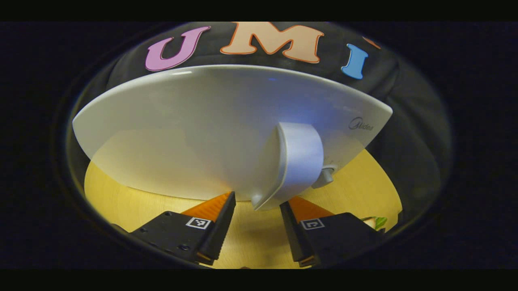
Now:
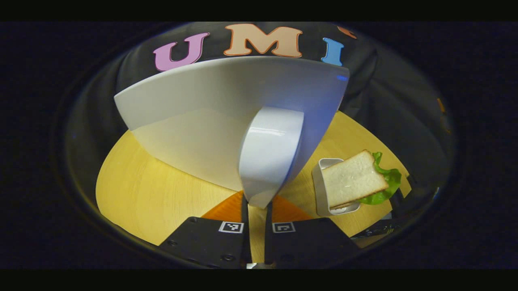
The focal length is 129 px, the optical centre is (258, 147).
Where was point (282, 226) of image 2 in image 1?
on the gripper
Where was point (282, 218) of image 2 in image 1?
on the gripper
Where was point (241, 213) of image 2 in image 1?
on the gripper
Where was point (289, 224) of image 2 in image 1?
on the gripper
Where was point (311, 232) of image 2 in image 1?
on the gripper
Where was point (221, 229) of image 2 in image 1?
on the gripper
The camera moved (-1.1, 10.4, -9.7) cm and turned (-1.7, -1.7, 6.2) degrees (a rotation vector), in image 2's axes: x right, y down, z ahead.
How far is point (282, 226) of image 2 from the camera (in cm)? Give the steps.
Same point in image 1: it moves with the camera, so can't triangulate
Depth by eye ≈ 6.7 cm
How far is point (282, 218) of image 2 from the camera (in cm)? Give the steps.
Same point in image 1: it moves with the camera, so can't triangulate
Depth by eye ≈ 8.1 cm
